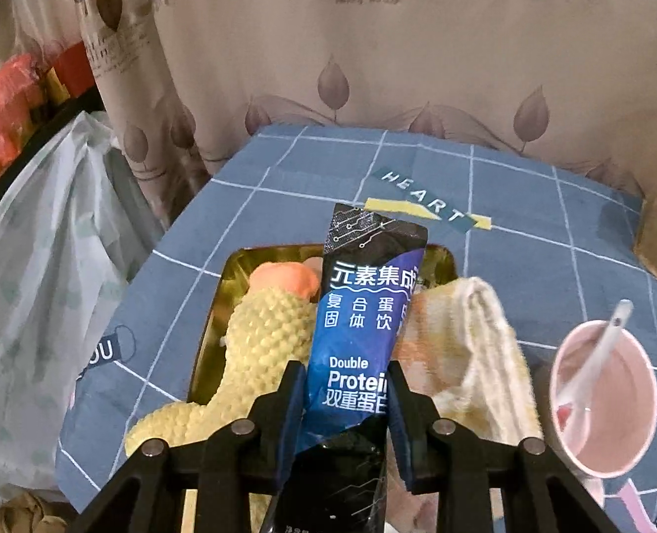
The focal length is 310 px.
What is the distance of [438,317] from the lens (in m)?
0.127

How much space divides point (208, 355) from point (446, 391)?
156 millimetres

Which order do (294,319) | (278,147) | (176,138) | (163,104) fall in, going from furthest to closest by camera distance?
(176,138), (163,104), (278,147), (294,319)

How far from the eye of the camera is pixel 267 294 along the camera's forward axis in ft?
0.572

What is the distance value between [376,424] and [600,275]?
0.300m

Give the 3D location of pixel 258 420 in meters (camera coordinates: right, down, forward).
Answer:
(-0.021, 0.045, 0.080)

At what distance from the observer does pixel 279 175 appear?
371mm

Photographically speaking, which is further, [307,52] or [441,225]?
[307,52]

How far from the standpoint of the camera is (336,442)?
0.095m

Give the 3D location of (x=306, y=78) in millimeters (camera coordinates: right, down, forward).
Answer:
(-35, -277, 385)

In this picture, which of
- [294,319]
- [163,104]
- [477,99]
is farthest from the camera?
[163,104]

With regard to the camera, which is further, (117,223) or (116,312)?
(117,223)

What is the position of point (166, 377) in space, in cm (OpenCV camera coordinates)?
(-14.5, 9.5, 22.9)

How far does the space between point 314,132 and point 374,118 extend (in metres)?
0.092

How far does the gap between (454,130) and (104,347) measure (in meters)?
0.508

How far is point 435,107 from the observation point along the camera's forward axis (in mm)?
358

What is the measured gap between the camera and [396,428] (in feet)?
0.281

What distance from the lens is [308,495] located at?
81 mm

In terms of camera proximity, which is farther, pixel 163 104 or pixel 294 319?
pixel 163 104

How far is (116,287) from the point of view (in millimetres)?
536

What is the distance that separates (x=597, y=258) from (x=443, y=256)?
0.212 meters

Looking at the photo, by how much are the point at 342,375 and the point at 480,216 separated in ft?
0.839

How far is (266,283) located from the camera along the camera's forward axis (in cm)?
18.6
